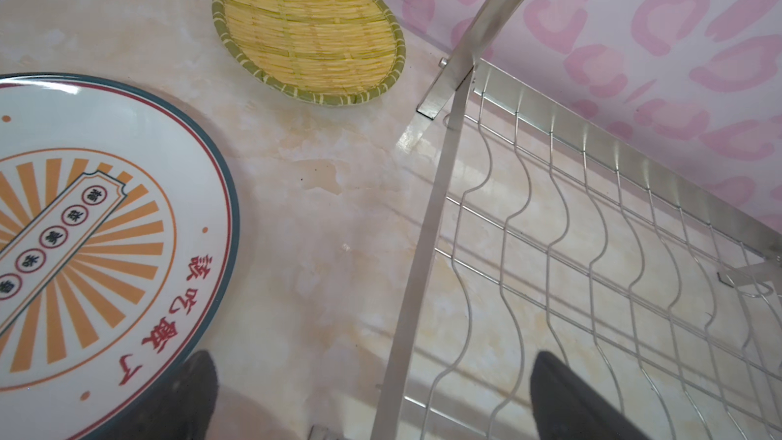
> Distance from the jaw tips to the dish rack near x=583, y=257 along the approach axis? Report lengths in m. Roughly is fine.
0.18 m
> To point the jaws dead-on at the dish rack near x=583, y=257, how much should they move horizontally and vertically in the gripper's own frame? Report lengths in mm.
204 mm to the right, then 109 mm down
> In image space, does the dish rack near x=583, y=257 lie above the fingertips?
yes
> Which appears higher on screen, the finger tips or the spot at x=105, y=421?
the finger tips
